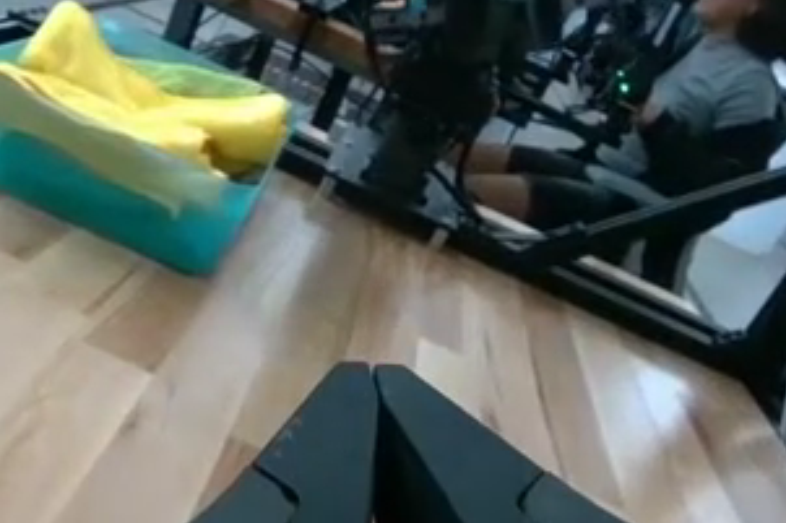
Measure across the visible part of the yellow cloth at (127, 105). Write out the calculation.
Actual size: about 16.9 cm
Edges: (22, 55), (260, 168)
Size in pixels = sqrt((260 - 22)^2 + (168 - 55)^2) = 263 px
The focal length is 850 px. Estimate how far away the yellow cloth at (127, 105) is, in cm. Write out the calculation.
Depth = focal length * actual size / size in pixels = 850 * 16.9 / 263 = 54.6 cm
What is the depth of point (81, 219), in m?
0.500
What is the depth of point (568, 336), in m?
0.680
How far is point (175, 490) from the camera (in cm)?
34.5
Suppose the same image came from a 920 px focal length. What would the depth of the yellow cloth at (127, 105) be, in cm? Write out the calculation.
Depth = focal length * actual size / size in pixels = 920 * 16.9 / 263 = 59.1 cm
